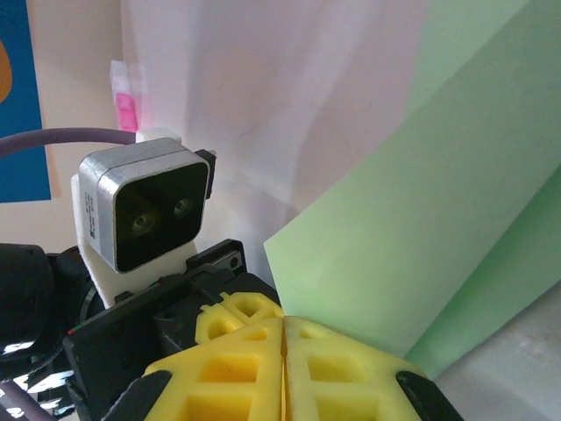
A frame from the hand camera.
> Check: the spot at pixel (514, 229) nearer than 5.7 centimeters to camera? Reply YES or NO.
NO.
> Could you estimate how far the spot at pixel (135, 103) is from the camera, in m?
About 0.510 meters from the camera.
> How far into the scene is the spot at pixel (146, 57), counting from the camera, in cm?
The spot at pixel (146, 57) sits about 42.7 centimeters away.
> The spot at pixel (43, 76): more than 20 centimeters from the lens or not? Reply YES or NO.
YES.
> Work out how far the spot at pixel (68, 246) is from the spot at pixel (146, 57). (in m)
I get 0.413 meters.
